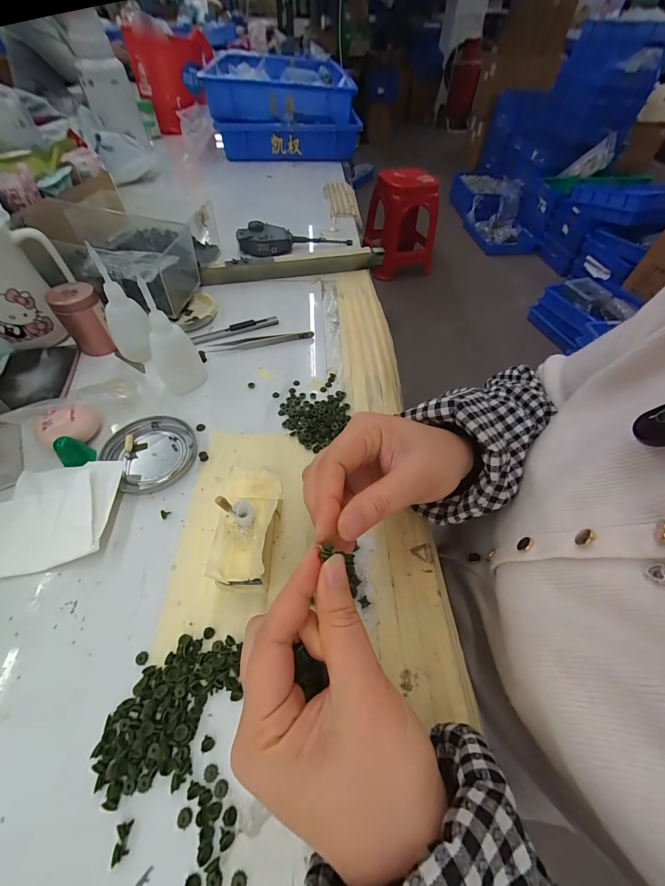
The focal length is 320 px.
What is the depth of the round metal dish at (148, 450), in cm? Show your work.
Edges: (99, 454), (196, 454)
Real size across the view ≈ 8.9 cm
Apparent size = 196 − 99 = 97 px
Depth = focal length × real size / apparent size = 320 × 8.9 / 97 = 29.4 cm
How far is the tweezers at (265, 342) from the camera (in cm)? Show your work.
Edges: (203, 350), (314, 333)
Real size across the view ≈ 13.5 cm
Apparent size = √((314 − 203)² + (350 − 333)²) = 112 px
Depth = focal length × real size / apparent size = 320 × 13.5 / 112 = 38.6 cm
